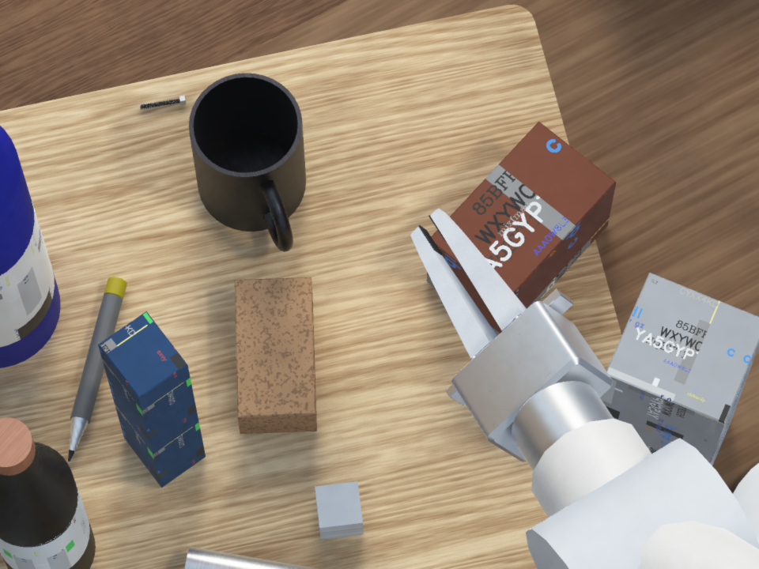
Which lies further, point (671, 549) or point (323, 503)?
point (323, 503)

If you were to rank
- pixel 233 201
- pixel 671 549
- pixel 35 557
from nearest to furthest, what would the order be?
pixel 671 549 → pixel 35 557 → pixel 233 201

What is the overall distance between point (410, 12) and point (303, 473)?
0.345m

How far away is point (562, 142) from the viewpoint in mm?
1894

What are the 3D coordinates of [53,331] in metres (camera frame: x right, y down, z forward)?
(-0.219, 0.032, 1.930)

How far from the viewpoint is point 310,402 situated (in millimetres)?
1874

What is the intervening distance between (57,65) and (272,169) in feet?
3.084

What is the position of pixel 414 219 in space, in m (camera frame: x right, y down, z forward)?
(0.024, -0.045, 1.960)

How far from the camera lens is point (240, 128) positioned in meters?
1.969

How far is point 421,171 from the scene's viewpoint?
1.973 metres

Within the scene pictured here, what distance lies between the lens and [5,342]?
188.1 centimetres

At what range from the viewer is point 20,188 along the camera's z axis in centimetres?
173.0

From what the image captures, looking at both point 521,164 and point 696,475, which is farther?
point 521,164

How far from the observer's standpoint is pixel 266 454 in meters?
1.901

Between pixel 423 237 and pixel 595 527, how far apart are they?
0.277 m

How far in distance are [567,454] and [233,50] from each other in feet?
4.256

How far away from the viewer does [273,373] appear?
1.881 m

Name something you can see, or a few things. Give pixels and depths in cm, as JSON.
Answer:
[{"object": "mug", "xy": [246, 142], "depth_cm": 197.6}]
